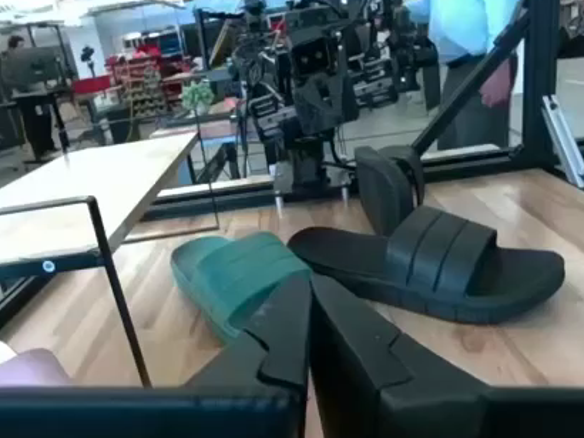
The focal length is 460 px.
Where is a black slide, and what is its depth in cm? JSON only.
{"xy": [435, 270], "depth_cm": 40.3}
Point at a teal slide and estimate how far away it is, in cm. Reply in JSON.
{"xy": [230, 271], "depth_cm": 42.3}
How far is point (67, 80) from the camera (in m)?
4.10
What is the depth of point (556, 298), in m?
0.40
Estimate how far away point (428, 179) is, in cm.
73.5
